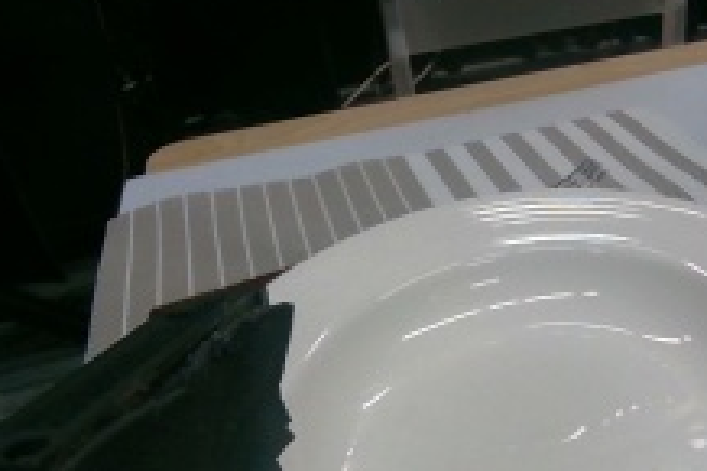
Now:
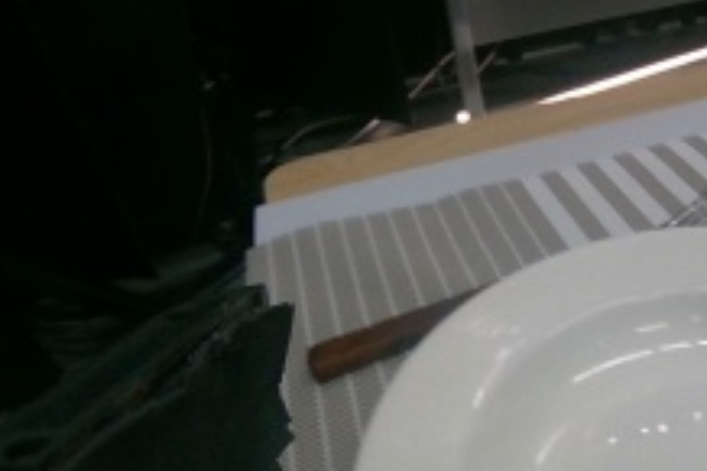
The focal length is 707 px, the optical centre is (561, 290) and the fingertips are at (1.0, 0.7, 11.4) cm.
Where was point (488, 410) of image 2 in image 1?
[315, 365]
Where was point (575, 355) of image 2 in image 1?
[411, 313]
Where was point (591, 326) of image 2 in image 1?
[434, 283]
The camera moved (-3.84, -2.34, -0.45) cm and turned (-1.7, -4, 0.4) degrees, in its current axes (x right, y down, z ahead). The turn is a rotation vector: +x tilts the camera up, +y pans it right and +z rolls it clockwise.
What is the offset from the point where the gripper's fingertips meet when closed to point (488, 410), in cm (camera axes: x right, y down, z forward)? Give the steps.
Match in image 1: (315, 365)
Lens distortion: small
Corrected for the turn = (315, 365) rotated by (1.7, 4, -0.4) degrees = (370, 344)
Disparity in x = 370 - 488 = -118 px
Pixels from centre = 370 - 561 = -191 px
Depth = (focal length · move right - pixels from centre · move ahead) / disparity = (707 · (-3.84) - (-191) · (-0.45)) / (-118) = (-2714.88 - 85.95) / (-118) = -2800.83 / (-118) = 23.7 cm
Right of the camera = (x - centre x) · depth / focal length = (488 - 561) · 23.7 / 707 = -2.4 cm
Down from the camera = (y - centre y) · depth / focal length = (410 - 290) · 23.7 / 707 = 4.0 cm
Offset = (right, down, depth) - fingertips = (-2.4, 4.0, 23.7) - (1.0, 0.7, 11.4) = (-3.4, 3.3, 12.3) cm
Is that point where the fingertips would close? no
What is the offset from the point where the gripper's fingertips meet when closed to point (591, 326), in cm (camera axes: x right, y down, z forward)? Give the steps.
Match in image 1: (434, 283)
Lens distortion: small
Corrected for the turn = (434, 283) rotated by (1.7, 4, -0.4) degrees = (484, 263)
Disparity in x = 484 - 591 = -107 px
Pixels from centre = 484 - 561 = -77 px
Depth = (focal length · move right - pixels from centre · move ahead) / disparity = (707 · (-3.84) - (-77) · (-0.45)) / (-107) = (-2714.88 - 34.65) / (-107) = -2749.53 / (-107) = 25.7 cm
Right of the camera = (x - centre x) · depth / focal length = (591 - 561) · 25.7 / 707 = 1.1 cm
Down from the camera = (y - centre y) · depth / focal length = (326 - 290) · 25.7 / 707 = 1.3 cm
Offset = (right, down, depth) - fingertips = (1.1, 1.3, 25.7) - (1.0, 0.7, 11.4) = (0.1, 0.6, 14.3) cm
Is that point where the fingertips would close? no
